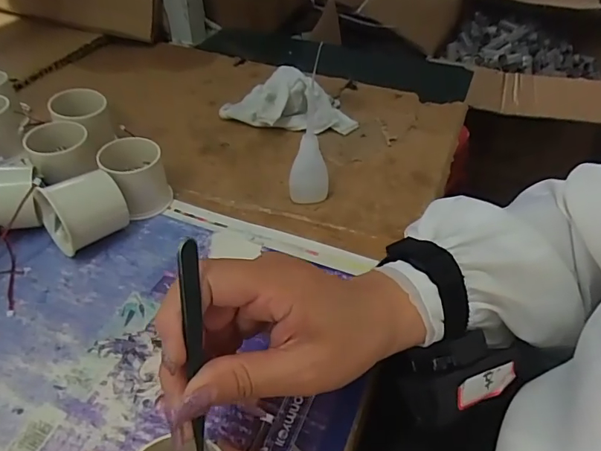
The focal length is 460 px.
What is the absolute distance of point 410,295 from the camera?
255 millimetres

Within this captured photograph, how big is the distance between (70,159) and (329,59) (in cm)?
45.3

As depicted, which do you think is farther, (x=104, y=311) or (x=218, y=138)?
(x=218, y=138)

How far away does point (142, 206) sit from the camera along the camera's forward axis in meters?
0.390

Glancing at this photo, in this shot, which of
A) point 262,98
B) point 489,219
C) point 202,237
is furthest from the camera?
point 262,98

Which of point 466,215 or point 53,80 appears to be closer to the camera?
point 466,215

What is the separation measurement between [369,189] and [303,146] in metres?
0.088

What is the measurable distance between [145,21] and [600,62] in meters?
1.568

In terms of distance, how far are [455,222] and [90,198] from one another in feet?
0.871

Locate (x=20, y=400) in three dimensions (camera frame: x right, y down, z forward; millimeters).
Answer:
(-169, 106, 276)

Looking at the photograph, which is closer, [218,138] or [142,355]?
[142,355]

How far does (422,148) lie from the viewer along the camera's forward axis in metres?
0.493

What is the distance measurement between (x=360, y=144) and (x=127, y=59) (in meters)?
0.373

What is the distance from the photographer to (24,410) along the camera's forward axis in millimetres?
272

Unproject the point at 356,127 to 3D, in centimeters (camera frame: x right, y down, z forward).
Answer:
(6.3, -11.0, 51.5)

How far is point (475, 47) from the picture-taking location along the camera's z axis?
5.196ft

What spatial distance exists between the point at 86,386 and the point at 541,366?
0.287 m

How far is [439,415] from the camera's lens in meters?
0.252

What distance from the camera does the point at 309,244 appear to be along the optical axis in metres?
0.377

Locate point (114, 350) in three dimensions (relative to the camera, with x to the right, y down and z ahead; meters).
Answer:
(-0.124, 0.083, 0.303)

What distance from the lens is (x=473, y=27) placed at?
173.5 centimetres

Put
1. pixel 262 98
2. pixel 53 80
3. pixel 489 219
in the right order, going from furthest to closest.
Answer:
pixel 53 80
pixel 262 98
pixel 489 219

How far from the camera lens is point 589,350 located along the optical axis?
0.723ft
